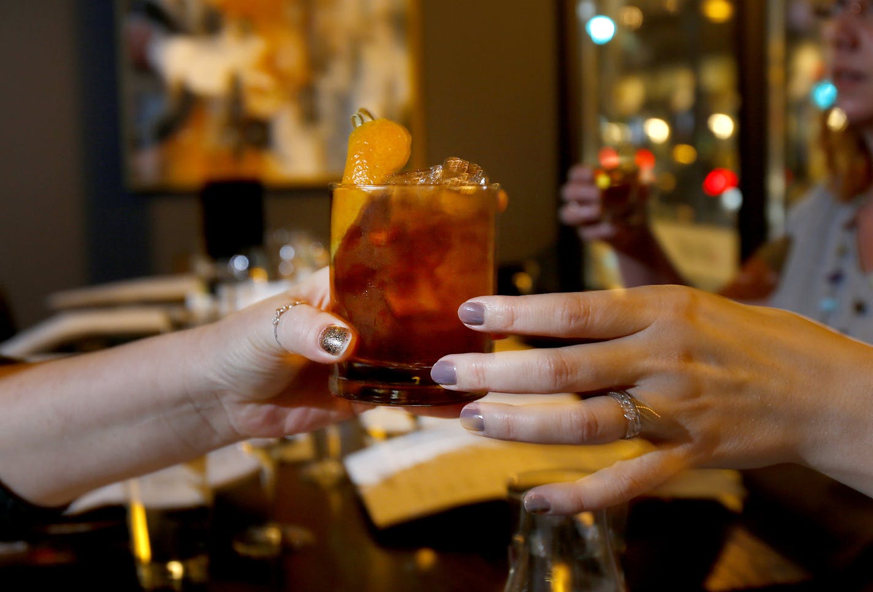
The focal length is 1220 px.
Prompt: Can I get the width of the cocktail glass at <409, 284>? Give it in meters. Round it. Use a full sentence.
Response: The width across the cocktail glass at <409, 284> works out to 0.07 m.

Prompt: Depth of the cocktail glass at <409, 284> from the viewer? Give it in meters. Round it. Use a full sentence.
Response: From the lens, the cocktail glass at <409, 284> is about 0.51 m away.

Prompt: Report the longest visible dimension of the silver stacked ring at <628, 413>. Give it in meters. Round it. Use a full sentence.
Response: Lengthwise, the silver stacked ring at <628, 413> comes in at around 0.02 m.

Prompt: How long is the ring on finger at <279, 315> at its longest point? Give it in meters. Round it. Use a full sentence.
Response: The true length of the ring on finger at <279, 315>, not its pixel size, is 0.02 m.

